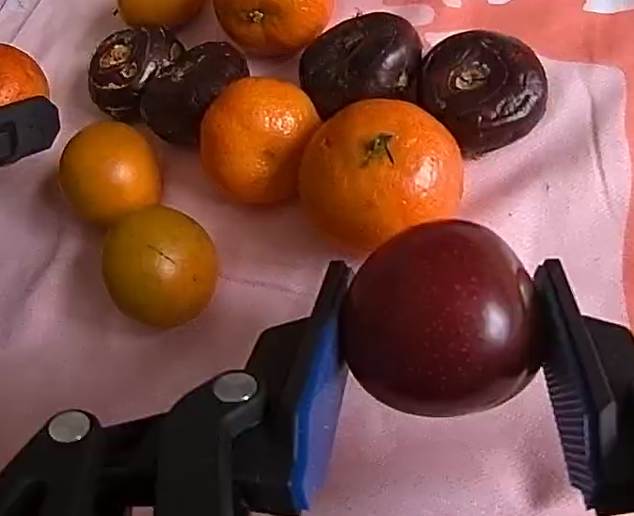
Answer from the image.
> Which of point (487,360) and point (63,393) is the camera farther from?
Point (63,393).
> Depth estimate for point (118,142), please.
About 18.5cm.
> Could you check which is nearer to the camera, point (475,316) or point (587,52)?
Point (475,316).
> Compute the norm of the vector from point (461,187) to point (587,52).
About 7.3cm.
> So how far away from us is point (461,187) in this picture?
About 15.3cm.
